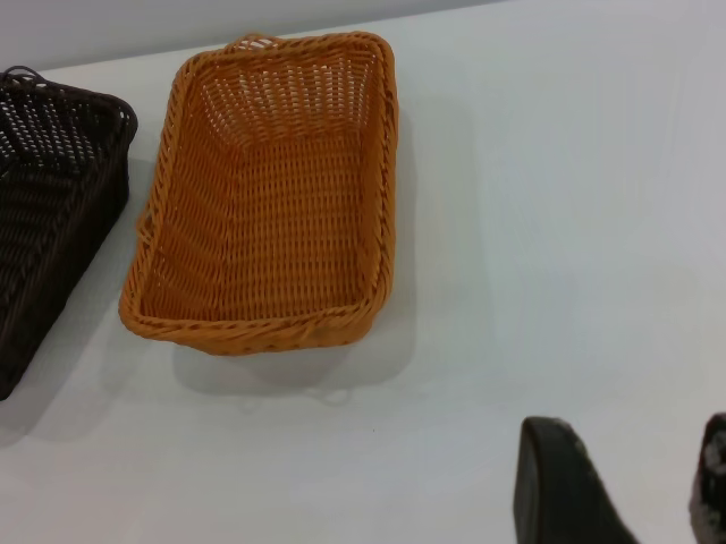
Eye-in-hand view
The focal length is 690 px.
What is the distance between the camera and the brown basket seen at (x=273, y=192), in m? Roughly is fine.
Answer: about 0.67 m
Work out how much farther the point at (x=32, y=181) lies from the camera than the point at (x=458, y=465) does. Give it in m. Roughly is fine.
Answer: about 0.23 m
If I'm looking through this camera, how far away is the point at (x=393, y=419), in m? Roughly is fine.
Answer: about 0.53 m
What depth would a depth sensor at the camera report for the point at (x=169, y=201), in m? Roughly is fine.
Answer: about 0.58 m
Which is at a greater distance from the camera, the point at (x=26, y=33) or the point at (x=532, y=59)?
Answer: the point at (x=26, y=33)
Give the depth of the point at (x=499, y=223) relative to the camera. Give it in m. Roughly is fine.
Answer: about 0.61 m
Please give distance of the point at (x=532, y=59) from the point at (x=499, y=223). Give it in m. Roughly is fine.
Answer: about 0.21 m
